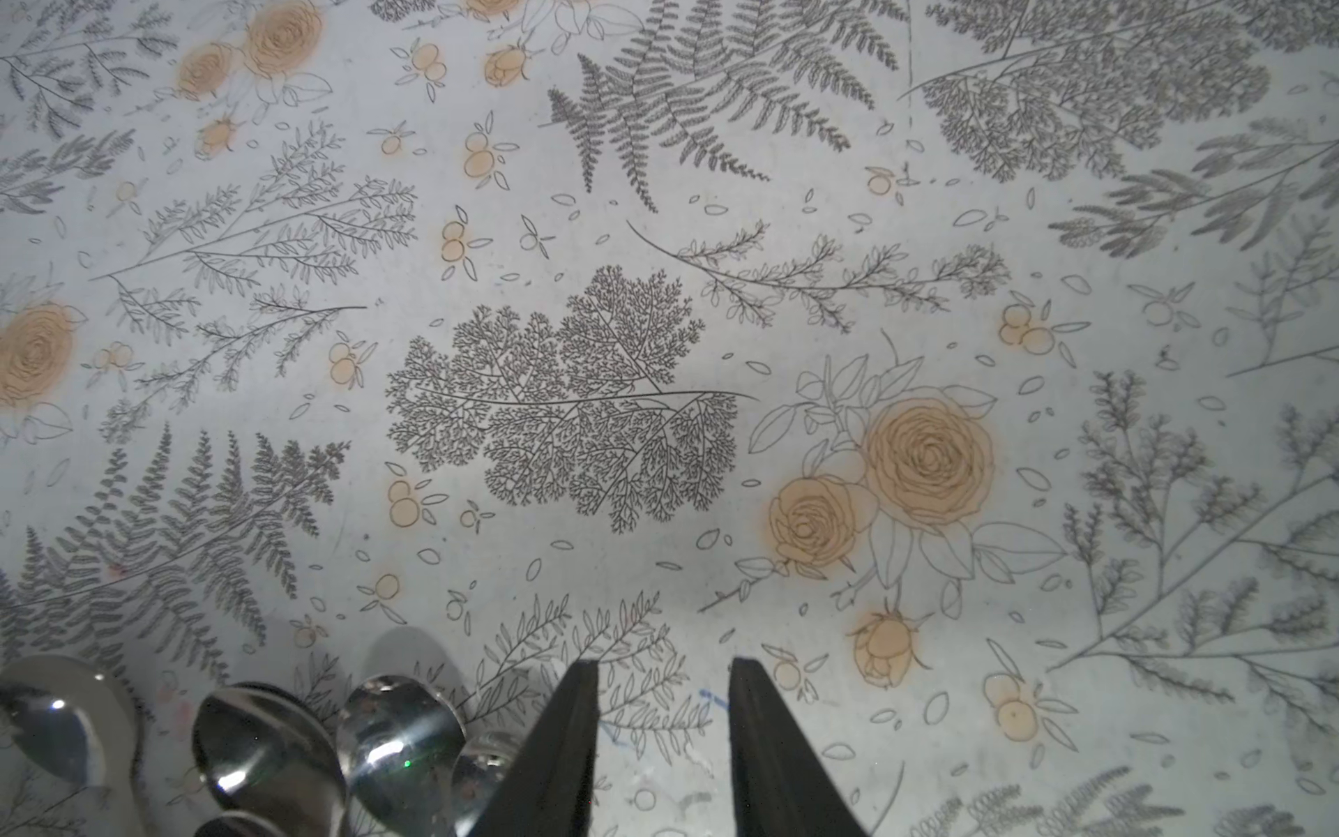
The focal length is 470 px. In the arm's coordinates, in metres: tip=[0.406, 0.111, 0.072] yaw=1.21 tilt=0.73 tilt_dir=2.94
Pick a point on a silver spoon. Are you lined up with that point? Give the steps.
Silver spoon: at (267, 762)
Spot straight below the gripper: (689, 637)
Error right in the picture ≈ -0.129 m
Error up in the picture ≈ -0.036 m
Picture right, in the arm's axes = (cos(yaw), sin(yaw)) = (cos(1.21), sin(1.21)) = (0.353, 0.936)
Picture up, in the arm's axes = (-sin(yaw), cos(yaw)) = (-0.936, 0.353)
Move = error right · picture right + error up · picture up = -0.129 · (0.353, 0.936) + (-0.036) · (-0.936, 0.353) = (-0.012, -0.133) m
Goal = tip + move = (0.406, 0.111) + (-0.012, -0.133) = (0.394, -0.022) m
Distance to move = √((-0.012)² + (-0.133)²) = 0.134 m
Lined up (within 0.02 m)? 0.134 ≥ 0.02, so no
